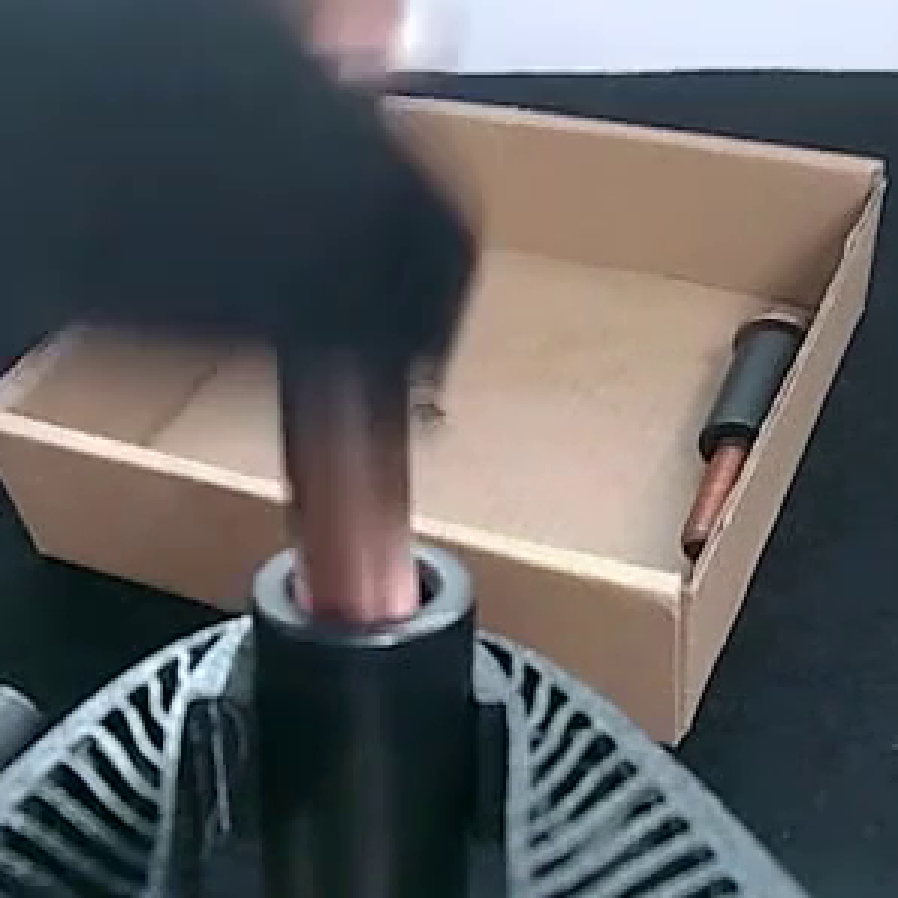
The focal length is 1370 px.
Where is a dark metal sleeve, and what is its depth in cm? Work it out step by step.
Location: (366, 709)
Opposite edges: (259, 768), (473, 763)
Size in pixels = √((473 - 259)² + (768 - 763)²) = 214 px
Real size ≈ 1.9 cm
Distance from the camera = focal length × real size / size in pixels = 1370 × 1.9 / 214 = 12.2 cm
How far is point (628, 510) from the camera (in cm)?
31.3
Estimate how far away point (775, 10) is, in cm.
46.0
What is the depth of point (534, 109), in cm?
48.0
